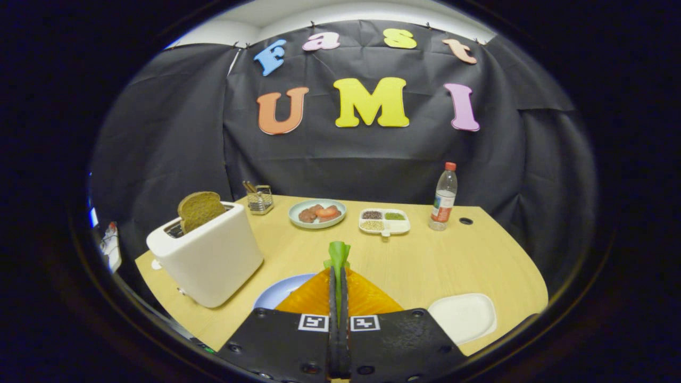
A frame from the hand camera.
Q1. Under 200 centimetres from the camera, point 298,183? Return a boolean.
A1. True

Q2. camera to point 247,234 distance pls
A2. About 29.6 centimetres.

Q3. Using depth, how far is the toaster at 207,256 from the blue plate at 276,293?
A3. About 14.3 centimetres.

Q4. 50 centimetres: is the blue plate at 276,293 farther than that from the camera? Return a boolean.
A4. False

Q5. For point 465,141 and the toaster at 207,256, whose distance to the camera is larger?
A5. Point 465,141.

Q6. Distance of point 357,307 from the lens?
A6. About 7.9 centimetres.

